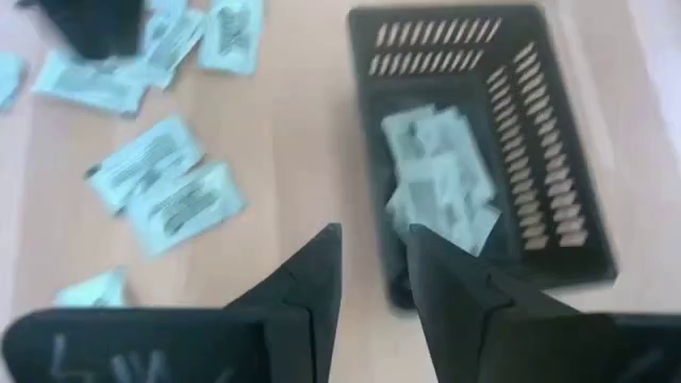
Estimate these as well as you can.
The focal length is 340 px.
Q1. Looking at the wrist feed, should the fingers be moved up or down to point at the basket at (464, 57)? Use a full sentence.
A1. For the jaws to point directly at the basket at (464, 57), the camera frame direction is up.

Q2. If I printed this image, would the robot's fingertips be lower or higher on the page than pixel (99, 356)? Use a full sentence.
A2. The robot's fingertips are higher in the image.

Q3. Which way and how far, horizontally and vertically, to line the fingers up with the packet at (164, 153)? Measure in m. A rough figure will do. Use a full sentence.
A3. To center the packet at (164, 153) on the tool axis, the gripper moves 0.12 meters to the left and 0.01 meters up.

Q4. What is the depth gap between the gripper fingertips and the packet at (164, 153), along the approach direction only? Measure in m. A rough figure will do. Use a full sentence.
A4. The gripper's remaining advance to be level with the packet at (164, 153) is 0.11 meters.

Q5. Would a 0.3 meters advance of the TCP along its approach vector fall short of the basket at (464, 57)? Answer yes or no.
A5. no

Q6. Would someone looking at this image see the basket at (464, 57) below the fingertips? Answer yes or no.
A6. No.

